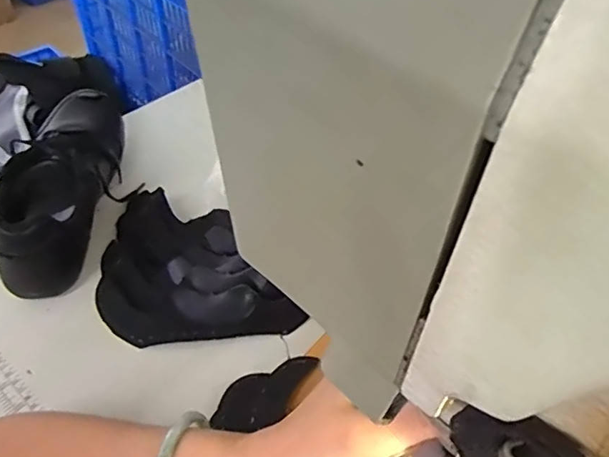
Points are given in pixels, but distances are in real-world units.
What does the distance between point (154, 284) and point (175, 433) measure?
0.222 meters

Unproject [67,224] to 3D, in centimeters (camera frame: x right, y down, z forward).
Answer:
(-21.7, -0.4, 47.9)

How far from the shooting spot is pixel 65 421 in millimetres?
337

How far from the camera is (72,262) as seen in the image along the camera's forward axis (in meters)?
0.511

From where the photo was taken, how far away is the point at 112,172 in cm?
61.3

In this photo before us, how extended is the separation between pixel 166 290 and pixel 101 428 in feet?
0.610

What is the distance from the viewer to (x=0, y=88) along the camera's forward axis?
3.908 feet

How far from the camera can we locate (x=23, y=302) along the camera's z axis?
19.51 inches

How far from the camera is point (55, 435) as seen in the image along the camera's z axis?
0.327 m

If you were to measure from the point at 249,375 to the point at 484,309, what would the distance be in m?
0.367

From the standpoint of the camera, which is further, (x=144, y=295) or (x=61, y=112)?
(x=61, y=112)

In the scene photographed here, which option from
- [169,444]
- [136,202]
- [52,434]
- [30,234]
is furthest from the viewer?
[136,202]

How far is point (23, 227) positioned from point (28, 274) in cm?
4.5

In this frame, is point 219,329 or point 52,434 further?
point 219,329

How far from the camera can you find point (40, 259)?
467 mm

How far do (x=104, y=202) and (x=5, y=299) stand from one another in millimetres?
135

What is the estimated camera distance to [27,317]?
19.32 inches

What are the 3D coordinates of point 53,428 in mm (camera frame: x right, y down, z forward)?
(-159, 126, 333)

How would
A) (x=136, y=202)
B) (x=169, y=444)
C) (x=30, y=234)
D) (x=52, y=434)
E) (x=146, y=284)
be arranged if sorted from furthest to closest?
1. (x=136, y=202)
2. (x=146, y=284)
3. (x=30, y=234)
4. (x=52, y=434)
5. (x=169, y=444)

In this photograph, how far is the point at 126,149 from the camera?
2.106 feet

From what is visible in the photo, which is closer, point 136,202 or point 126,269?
point 126,269

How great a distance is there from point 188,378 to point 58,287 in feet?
0.513

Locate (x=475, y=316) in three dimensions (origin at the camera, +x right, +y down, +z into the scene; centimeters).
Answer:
(4.2, 2.2, 13.3)
